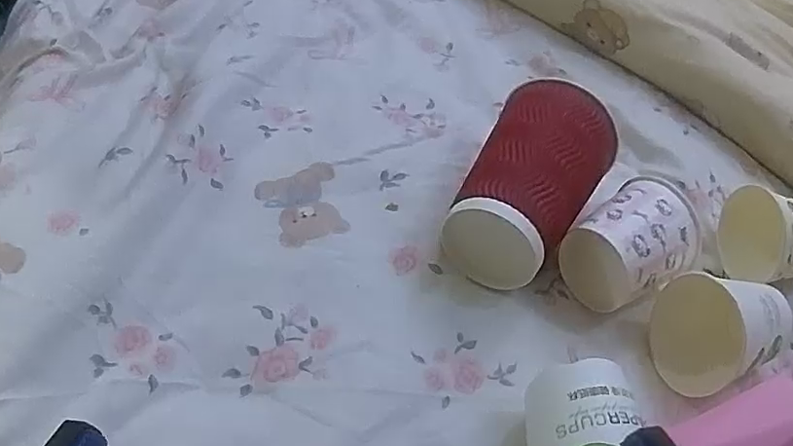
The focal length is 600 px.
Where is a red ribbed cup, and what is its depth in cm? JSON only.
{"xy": [549, 149], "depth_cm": 33.6}
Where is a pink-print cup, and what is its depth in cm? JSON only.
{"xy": [640, 237], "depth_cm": 30.6}
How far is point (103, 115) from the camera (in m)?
0.374
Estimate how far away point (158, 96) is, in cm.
39.8
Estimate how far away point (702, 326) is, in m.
0.292
